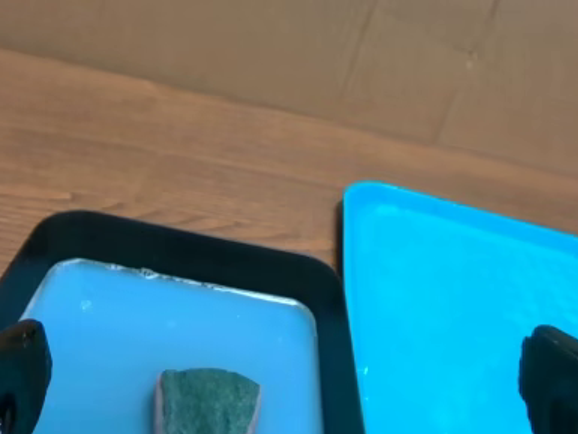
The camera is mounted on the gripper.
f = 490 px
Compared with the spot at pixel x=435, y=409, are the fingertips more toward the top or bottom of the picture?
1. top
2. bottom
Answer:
1. top
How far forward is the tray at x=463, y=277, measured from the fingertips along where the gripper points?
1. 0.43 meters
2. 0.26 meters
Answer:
2. 0.26 meters
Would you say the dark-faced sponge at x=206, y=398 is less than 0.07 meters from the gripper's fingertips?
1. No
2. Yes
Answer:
1. No
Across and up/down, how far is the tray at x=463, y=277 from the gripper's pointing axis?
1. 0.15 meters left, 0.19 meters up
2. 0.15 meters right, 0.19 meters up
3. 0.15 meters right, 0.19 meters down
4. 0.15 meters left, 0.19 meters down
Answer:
3. 0.15 meters right, 0.19 meters down
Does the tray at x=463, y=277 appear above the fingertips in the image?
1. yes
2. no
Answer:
1. yes
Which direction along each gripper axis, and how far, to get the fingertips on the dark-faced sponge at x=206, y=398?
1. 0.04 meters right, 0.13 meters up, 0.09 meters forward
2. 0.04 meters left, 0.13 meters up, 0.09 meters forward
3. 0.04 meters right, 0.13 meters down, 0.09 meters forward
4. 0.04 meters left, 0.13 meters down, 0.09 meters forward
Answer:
4. 0.04 meters left, 0.13 meters down, 0.09 meters forward
